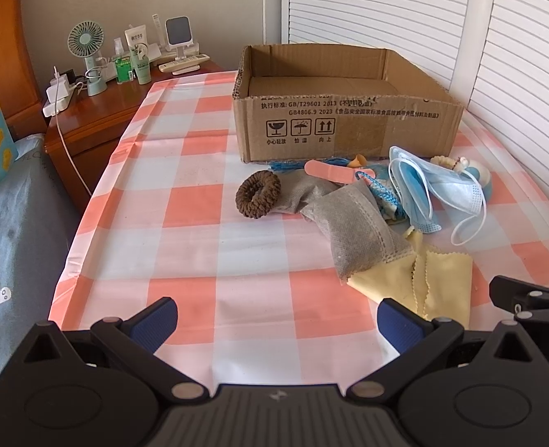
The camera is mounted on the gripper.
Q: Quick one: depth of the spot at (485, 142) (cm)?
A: It's 36.2 cm away.
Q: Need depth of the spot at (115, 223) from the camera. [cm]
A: The spot at (115, 223) sits about 27.2 cm away.
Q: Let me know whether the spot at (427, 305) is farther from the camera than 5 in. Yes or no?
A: yes
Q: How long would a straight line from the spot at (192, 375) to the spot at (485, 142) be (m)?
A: About 0.462 m.
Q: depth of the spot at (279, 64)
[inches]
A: 18.3 in from the camera.
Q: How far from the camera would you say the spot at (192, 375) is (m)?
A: The camera is 0.176 m from the spot at (192, 375).
